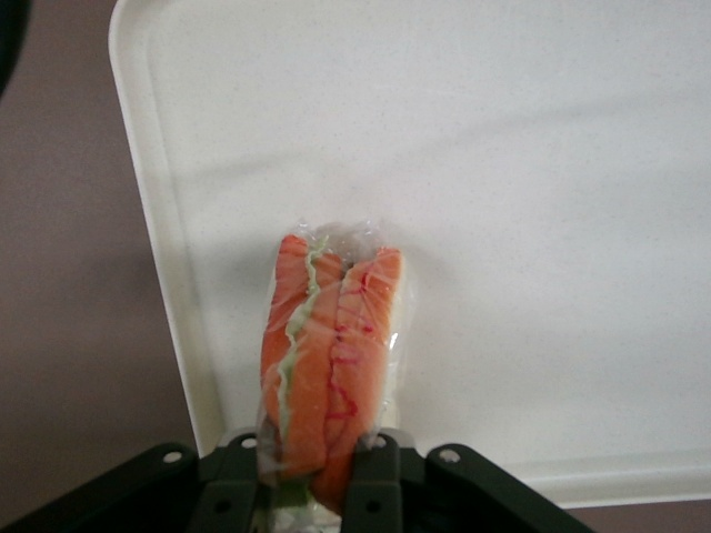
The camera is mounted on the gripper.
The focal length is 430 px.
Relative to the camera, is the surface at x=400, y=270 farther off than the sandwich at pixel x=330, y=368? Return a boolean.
True
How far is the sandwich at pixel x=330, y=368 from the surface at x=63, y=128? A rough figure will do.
About 18 cm.
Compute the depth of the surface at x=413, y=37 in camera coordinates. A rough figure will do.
About 18 cm.
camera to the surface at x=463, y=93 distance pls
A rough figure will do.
About 19 cm.
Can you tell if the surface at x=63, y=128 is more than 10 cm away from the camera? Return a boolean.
True
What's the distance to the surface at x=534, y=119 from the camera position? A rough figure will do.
About 19 cm.
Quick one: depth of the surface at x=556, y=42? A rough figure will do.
About 18 cm.
